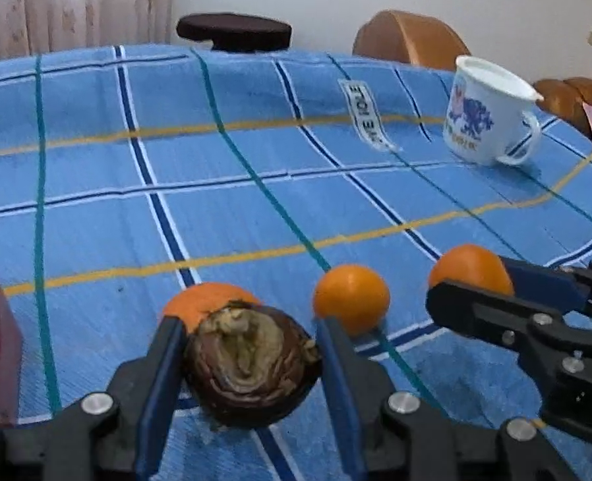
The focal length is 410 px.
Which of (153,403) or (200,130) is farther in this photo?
(200,130)

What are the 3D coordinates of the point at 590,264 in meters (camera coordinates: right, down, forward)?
(0.143, 0.013, 0.157)

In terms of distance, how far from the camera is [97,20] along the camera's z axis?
1.433 meters

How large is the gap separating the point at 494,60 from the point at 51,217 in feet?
8.832

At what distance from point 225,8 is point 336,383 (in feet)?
8.251

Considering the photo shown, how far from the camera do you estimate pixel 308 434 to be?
0.149 m

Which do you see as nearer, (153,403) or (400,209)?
(153,403)

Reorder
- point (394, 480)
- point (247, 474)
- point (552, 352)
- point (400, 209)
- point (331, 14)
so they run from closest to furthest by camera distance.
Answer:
point (394, 480) → point (552, 352) → point (247, 474) → point (400, 209) → point (331, 14)

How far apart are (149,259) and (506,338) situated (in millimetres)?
174

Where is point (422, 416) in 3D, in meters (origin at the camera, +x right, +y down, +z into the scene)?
(0.027, 0.036, 0.076)

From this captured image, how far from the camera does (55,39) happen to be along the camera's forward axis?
1192mm

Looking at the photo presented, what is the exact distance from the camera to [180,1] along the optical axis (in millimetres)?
2066

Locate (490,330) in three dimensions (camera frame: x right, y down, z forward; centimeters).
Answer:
(6.7, 3.1, 12.4)

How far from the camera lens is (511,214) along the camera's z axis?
0.322 m

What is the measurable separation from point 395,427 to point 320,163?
0.270 m

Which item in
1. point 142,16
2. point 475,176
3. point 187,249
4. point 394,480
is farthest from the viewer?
point 142,16

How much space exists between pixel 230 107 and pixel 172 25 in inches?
87.64

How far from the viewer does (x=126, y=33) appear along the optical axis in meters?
1.695

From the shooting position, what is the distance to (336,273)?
0.189 m

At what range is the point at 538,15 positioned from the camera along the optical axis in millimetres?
1963

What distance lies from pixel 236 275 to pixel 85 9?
167.4cm

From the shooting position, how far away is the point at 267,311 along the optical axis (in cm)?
11.4
